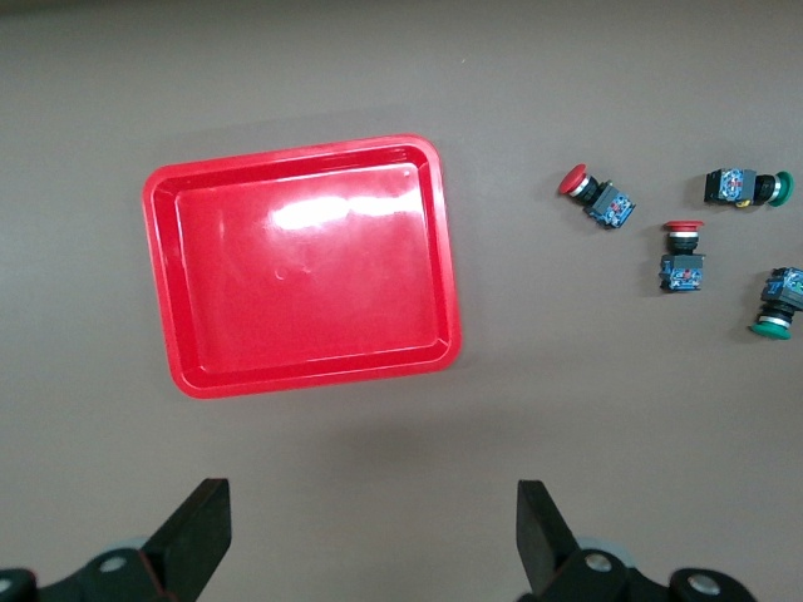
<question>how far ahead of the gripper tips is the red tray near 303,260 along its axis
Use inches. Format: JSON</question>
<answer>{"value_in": 16}</answer>
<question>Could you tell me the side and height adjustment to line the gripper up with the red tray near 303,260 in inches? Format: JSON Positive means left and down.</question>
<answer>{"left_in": 4, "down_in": -3}</answer>
